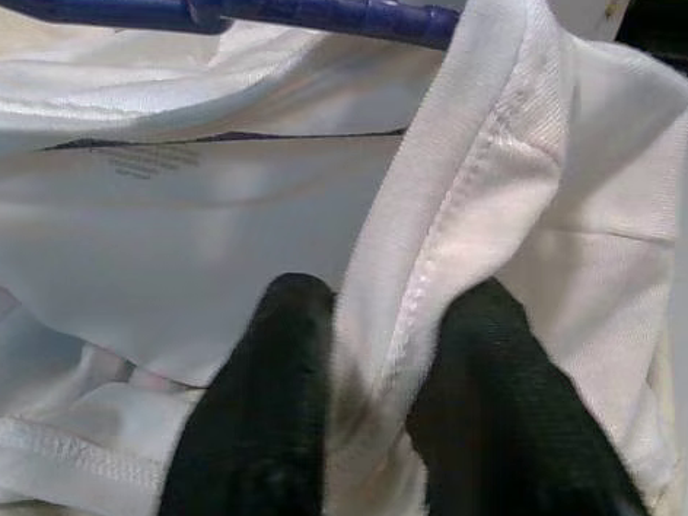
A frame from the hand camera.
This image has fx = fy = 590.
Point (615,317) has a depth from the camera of 129 millimetres.
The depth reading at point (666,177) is 123 millimetres.
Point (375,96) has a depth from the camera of 102 millimetres.
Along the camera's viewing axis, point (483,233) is 79 millimetres out.
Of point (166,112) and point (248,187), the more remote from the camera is point (248,187).
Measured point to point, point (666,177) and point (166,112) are 101 millimetres apart.
